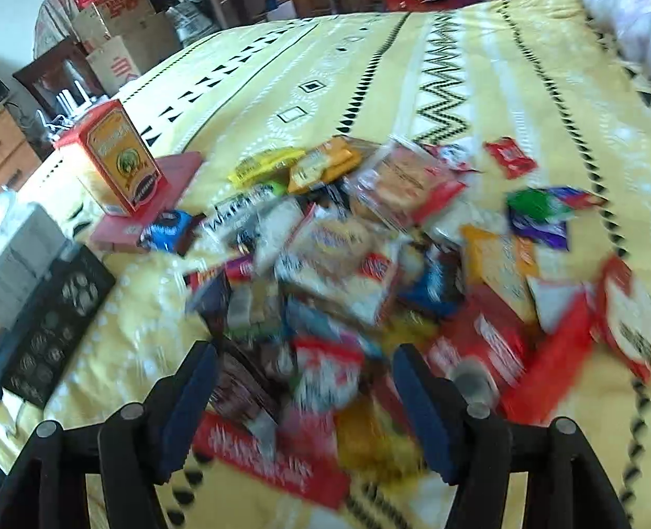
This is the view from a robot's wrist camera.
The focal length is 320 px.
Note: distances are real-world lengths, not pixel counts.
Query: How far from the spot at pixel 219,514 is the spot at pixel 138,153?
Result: That's roughly 0.389 m.
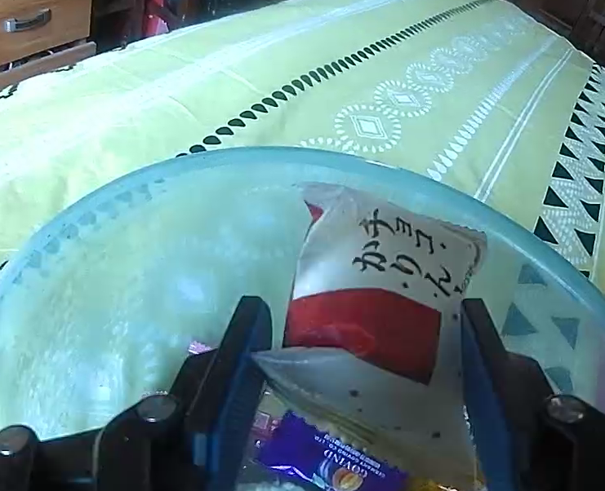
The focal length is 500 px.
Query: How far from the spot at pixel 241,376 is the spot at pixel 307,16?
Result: That's roughly 0.672 m.
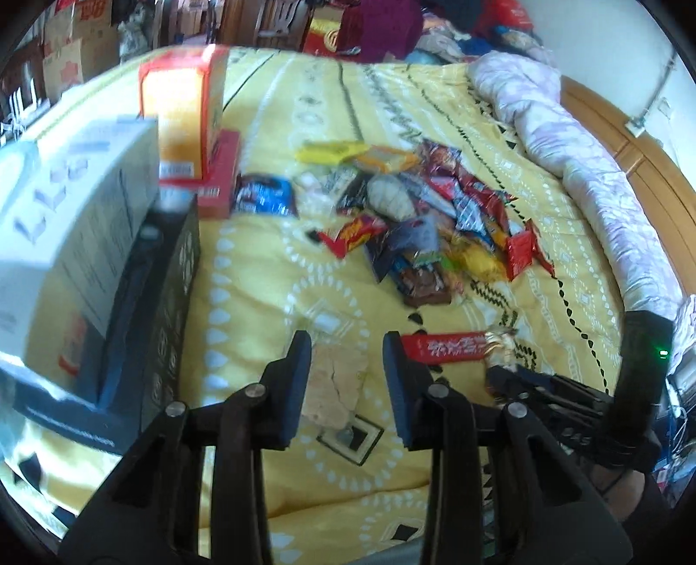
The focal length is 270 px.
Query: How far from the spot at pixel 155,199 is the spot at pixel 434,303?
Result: That's roughly 0.270 m.
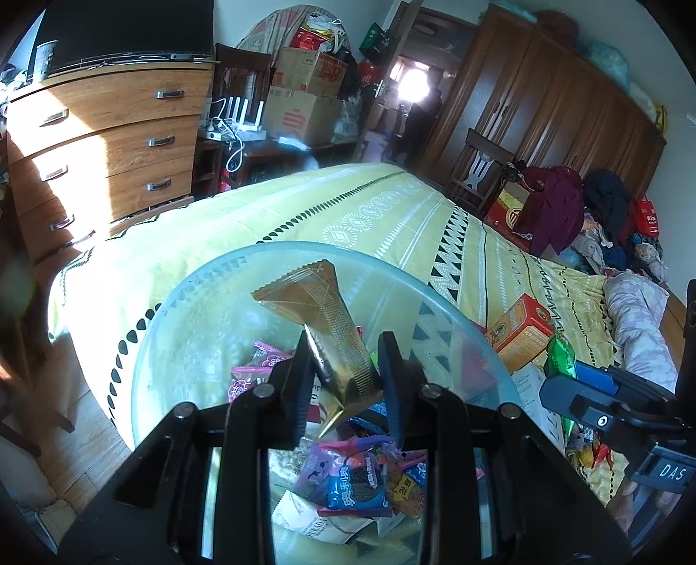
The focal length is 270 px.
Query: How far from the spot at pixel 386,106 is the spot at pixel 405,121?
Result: That's roughly 0.229 m.
